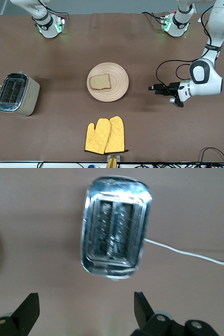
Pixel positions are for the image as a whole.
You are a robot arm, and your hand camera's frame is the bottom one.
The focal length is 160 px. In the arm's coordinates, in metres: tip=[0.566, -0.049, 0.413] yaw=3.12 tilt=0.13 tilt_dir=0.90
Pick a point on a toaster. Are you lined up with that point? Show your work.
Toaster: pixel (115, 238)
Spot straight below the gripper: (99, 238)
Offset right in the image ~ 0.040 m
Offset up in the image ~ 0.001 m
Image right, in the arm's axes = (cos(yaw), sin(yaw)) = (cos(3.12), sin(3.12)) = (-1.000, 0.022)
Image up, in the arm's axes = (-sin(yaw), cos(yaw)) = (-0.022, -1.000)
Move = offset right * image right + offset up * image up = 0.040 * (-1.000, 0.022) + 0.001 * (-0.022, -1.000) = (-0.040, 0.000) m
New position = tip + move = (0.566, -0.049) + (-0.040, 0.000) = (0.526, -0.049) m
Distance to move = sqrt((-0.040)**2 + 0.000**2) = 0.040 m
Lined up (within 0.02 m)? 0.040 >= 0.02, so no
